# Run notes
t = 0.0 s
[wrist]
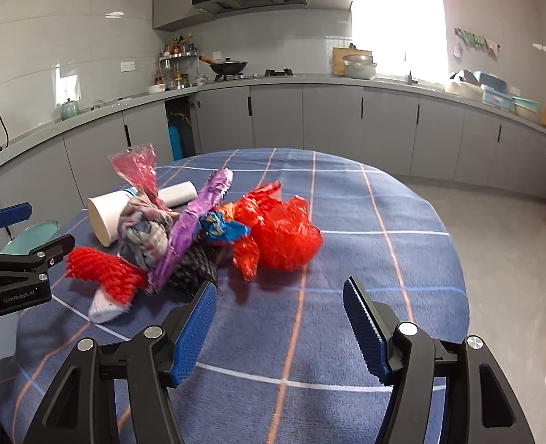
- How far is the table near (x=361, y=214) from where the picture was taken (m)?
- The estimated depth of the table near (x=361, y=214) from the camera is 0.31 metres.
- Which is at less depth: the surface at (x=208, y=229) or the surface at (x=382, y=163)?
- Between the surface at (x=208, y=229) and the surface at (x=382, y=163), the one more in the foreground is the surface at (x=208, y=229).
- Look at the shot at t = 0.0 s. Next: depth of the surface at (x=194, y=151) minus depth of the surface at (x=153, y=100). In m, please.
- Relative to the surface at (x=153, y=100), the surface at (x=194, y=151) is further back by 0.76 metres.
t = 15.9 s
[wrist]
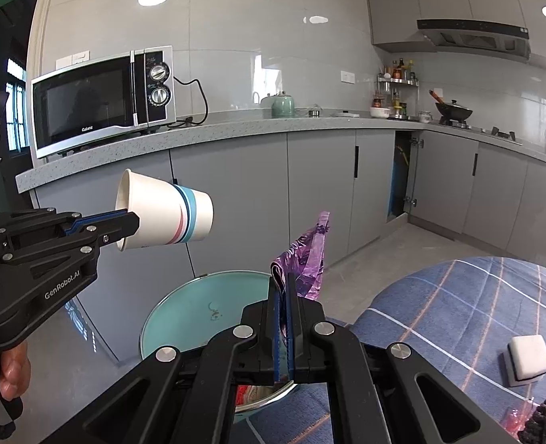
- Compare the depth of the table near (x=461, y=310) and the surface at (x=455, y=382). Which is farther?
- For the table near (x=461, y=310) versus the surface at (x=455, y=382), the deeper object is the table near (x=461, y=310).
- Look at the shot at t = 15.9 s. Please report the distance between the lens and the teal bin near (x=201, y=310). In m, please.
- In camera coordinates, the teal bin near (x=201, y=310) has a depth of 0.36 metres.
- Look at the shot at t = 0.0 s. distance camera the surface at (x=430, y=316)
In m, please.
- The estimated depth of the surface at (x=430, y=316) from the camera is 0.16 metres.
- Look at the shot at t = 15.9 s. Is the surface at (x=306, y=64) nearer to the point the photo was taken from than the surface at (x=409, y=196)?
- Yes.
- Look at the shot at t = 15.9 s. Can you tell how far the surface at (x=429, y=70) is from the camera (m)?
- Relative to the camera, the surface at (x=429, y=70) sits at a depth of 1.57 metres.
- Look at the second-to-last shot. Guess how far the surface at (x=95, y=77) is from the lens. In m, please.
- From where the picture was taken, the surface at (x=95, y=77) is about 1.22 metres away.
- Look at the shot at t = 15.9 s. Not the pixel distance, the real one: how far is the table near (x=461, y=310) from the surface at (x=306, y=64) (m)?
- The vector from the table near (x=461, y=310) to the surface at (x=306, y=64) has a length of 1.63 metres.
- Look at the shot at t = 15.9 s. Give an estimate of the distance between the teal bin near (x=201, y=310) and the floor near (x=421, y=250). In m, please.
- Going straight from the teal bin near (x=201, y=310) to the floor near (x=421, y=250) covers 1.51 metres.
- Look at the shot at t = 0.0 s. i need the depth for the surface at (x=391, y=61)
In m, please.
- The distance between the lens and the surface at (x=391, y=61) is 1.70 metres.
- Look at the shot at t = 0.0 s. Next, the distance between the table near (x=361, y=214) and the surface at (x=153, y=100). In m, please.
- The segment joining the table near (x=361, y=214) and the surface at (x=153, y=100) has a length of 1.42 metres.
